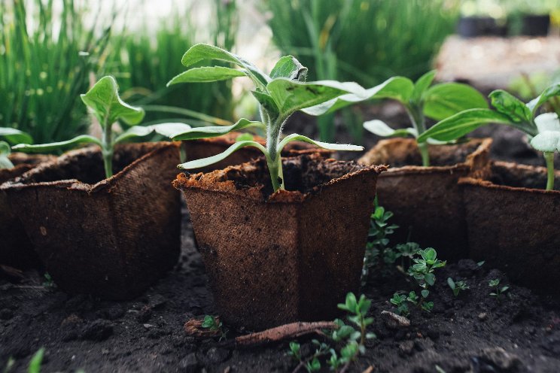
Of pixel column 129, row 295 and the small green sprout @ column 270, row 102, the more distant from the viewpoint is pixel column 129, row 295.
The distance from the camera to the brown fiber pot @ column 281, row 237 is 11 inches.
Looking through the camera, the pot rim @ column 256, row 189 is about 11 inches away.
